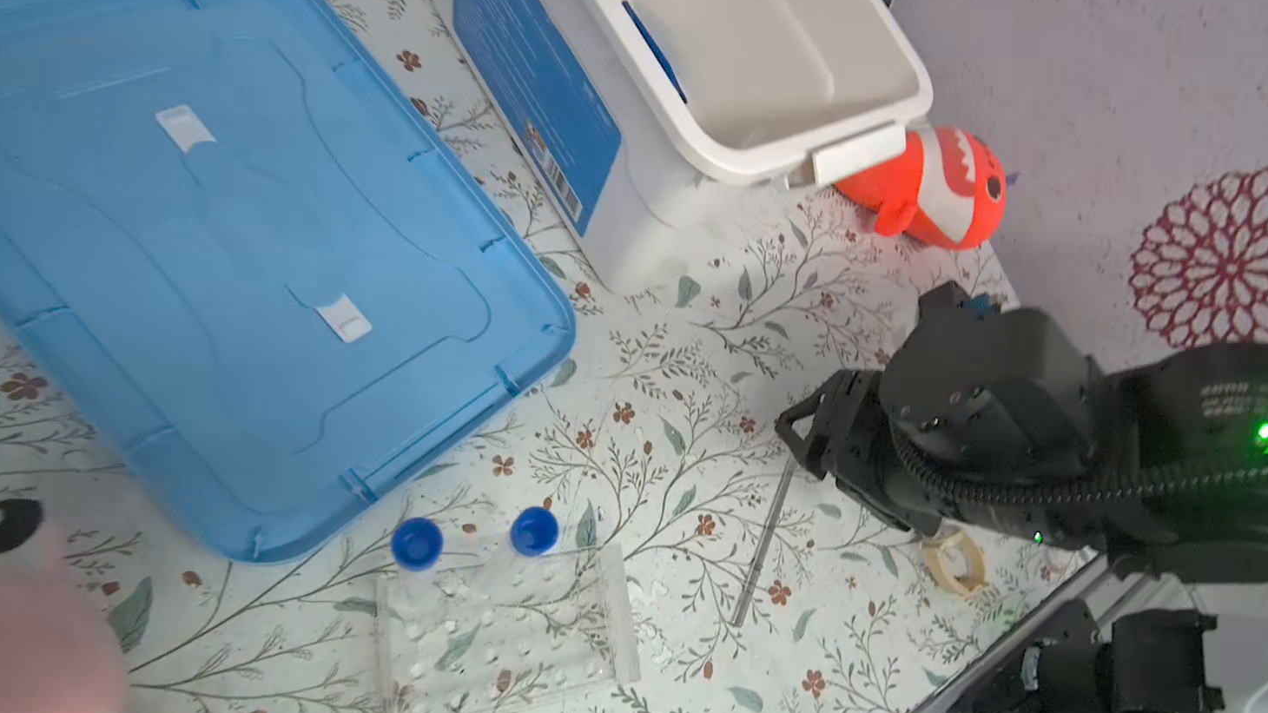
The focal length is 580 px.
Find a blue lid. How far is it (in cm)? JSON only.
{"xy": [198, 217], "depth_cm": 33.4}
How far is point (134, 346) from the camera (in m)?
0.303
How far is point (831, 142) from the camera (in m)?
0.326
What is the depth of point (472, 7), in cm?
39.7
